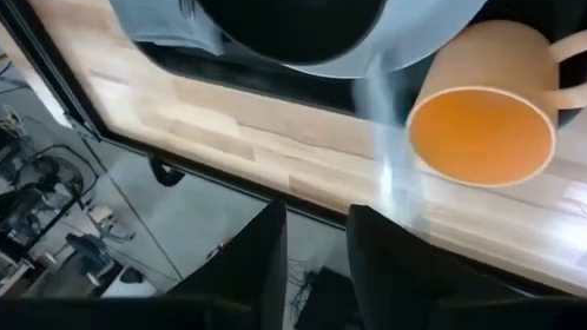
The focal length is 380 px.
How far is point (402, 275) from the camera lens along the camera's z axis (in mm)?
69

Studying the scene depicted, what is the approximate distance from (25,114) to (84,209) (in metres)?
1.367

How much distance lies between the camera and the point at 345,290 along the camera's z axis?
2.740m

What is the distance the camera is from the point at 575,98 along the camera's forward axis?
206mm

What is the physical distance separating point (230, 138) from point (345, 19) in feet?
1.063

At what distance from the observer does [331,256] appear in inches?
106.95

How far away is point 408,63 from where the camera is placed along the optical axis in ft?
0.969

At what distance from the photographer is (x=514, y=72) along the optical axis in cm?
21.7

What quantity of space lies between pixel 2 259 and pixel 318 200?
442.4 cm

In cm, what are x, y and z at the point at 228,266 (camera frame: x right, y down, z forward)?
(-1.2, 1.8, 6.8)

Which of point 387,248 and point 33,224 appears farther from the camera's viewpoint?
point 33,224

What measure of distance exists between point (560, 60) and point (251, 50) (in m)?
0.205

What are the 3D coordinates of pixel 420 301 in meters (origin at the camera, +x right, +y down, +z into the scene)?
(0.021, 0.022, 0.063)

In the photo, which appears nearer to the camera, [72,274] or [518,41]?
[518,41]

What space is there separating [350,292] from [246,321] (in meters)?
2.839

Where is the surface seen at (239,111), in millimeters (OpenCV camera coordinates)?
(-70, -69, 490)

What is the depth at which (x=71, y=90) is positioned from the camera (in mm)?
632

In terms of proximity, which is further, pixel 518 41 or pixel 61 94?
pixel 61 94

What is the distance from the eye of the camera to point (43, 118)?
3237 mm

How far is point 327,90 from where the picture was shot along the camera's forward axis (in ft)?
1.250

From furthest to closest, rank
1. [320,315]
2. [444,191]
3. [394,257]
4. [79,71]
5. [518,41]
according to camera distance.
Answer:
[320,315] > [79,71] > [444,191] > [518,41] > [394,257]

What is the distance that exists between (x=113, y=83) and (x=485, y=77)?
539 millimetres

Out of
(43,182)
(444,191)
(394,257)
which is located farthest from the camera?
(43,182)
